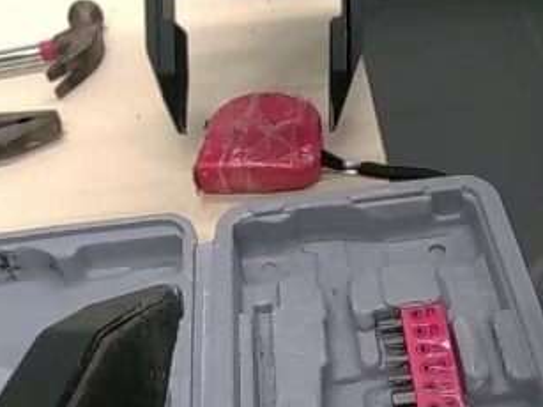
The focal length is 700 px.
How far off is pixel column 368, row 344 from whoever took this picture?
Answer: Roughly 251 mm from the viewpoint.
Which would the camera see as farther away: pixel column 207, row 280 or pixel column 140, row 353?
Answer: pixel column 207, row 280
I want to know how far pixel column 168, row 280 is from the camera.
Answer: It's about 289 mm away.
